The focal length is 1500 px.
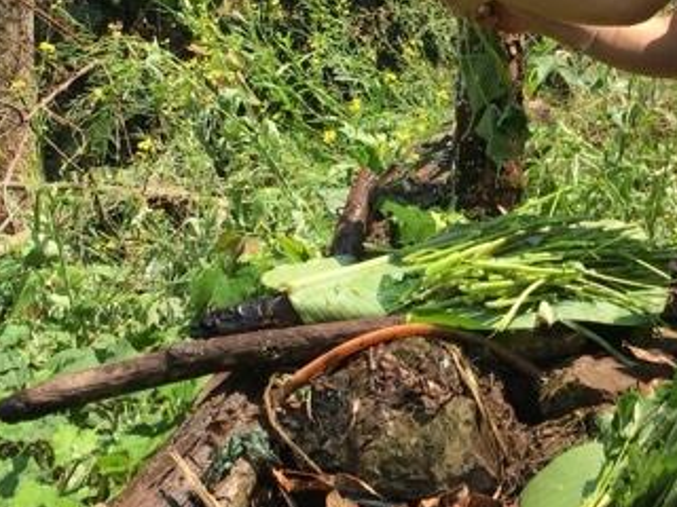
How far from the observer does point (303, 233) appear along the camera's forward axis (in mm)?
4051

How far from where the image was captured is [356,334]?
9.34 feet

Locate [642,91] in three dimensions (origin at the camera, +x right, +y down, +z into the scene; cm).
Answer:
(91, -48, 443)

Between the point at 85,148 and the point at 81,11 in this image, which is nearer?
the point at 85,148

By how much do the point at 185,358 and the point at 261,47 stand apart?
7.99ft

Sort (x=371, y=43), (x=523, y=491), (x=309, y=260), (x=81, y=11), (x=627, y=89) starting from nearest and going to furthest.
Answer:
(x=523, y=491) → (x=309, y=260) → (x=627, y=89) → (x=371, y=43) → (x=81, y=11)

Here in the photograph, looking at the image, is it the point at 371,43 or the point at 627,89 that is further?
the point at 371,43

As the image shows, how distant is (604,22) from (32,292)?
169 centimetres

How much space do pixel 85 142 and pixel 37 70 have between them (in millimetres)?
1369

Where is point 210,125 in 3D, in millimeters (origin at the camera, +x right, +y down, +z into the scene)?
(-400, -405, 4800)

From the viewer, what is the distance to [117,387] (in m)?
2.86

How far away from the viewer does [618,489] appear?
224cm

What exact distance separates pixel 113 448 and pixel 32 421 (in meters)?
0.23

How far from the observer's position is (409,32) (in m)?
7.17

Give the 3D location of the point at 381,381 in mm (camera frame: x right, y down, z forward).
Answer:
(81, 234, 2766)

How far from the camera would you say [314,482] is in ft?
9.08

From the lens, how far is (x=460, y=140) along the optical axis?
11.9ft

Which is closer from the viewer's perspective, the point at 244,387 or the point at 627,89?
the point at 244,387

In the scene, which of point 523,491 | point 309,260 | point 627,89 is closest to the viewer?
point 523,491

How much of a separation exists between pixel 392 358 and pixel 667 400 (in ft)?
2.11

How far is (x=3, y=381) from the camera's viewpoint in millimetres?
3445

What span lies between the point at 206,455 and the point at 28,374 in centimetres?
86

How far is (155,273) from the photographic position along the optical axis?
13.5ft
